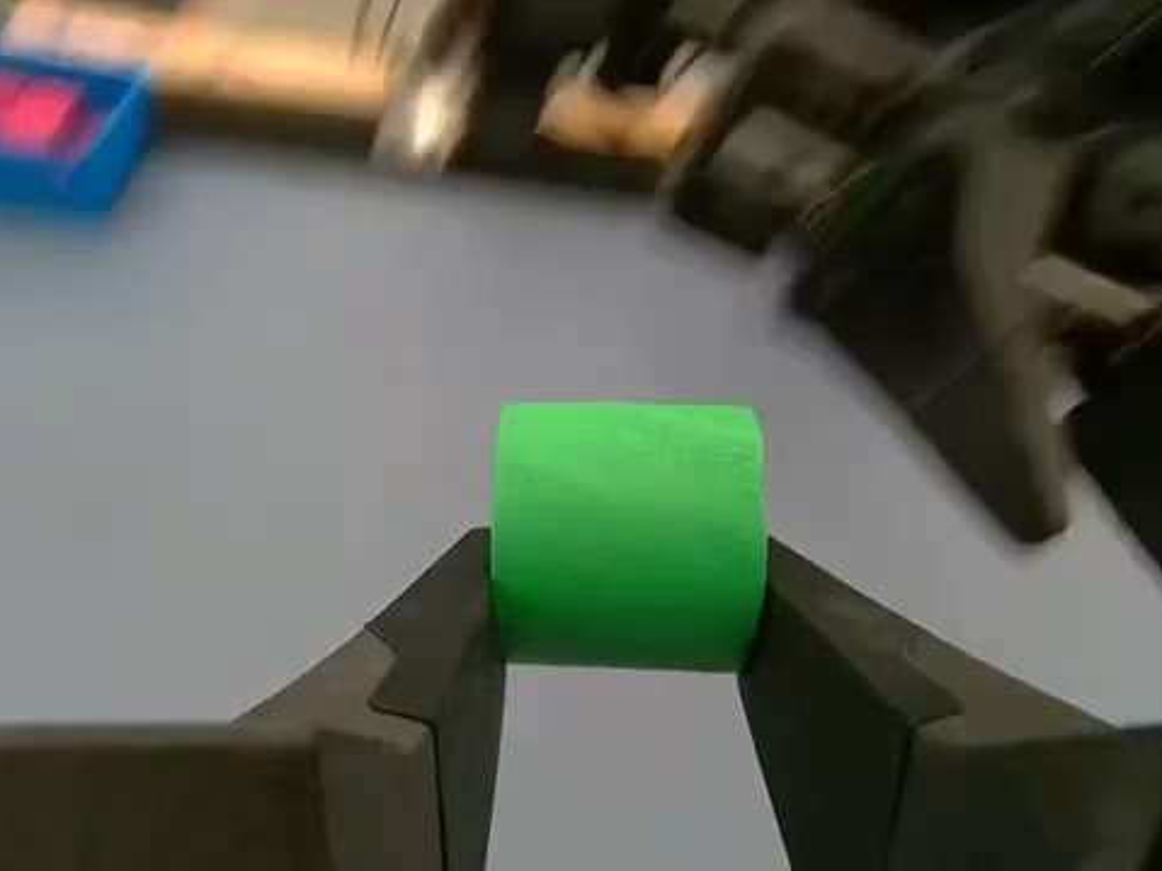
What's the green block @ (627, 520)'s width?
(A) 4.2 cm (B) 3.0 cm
(B)
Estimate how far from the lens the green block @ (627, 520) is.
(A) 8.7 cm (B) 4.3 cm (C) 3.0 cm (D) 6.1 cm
(A)
